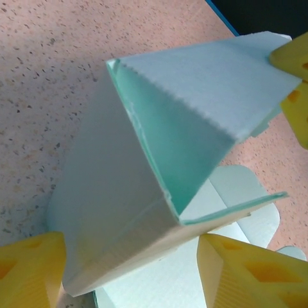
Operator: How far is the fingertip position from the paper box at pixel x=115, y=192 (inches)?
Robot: 1.2 inches, roughly.
